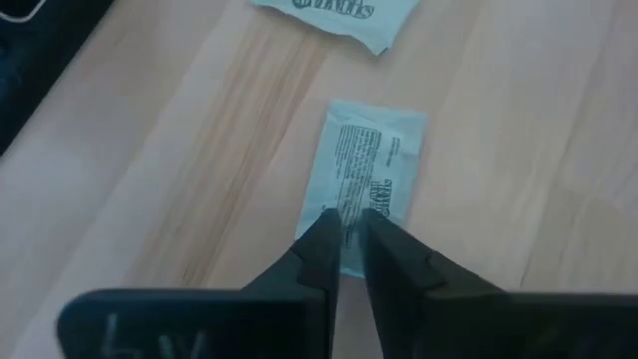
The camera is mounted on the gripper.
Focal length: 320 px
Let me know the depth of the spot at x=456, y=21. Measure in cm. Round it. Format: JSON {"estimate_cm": 11}
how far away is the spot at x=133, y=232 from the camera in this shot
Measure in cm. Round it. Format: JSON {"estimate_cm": 9}
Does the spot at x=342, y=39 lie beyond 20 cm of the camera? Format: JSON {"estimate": false}
